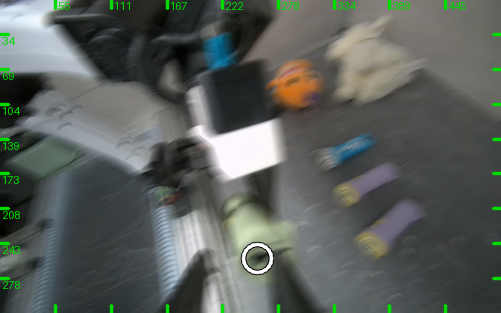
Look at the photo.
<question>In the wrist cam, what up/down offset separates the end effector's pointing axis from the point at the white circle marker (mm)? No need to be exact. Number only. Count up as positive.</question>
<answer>-14</answer>
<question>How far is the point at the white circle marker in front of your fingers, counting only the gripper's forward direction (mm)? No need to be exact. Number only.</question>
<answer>9</answer>
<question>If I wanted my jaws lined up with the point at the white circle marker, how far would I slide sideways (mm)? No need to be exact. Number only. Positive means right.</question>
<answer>9</answer>
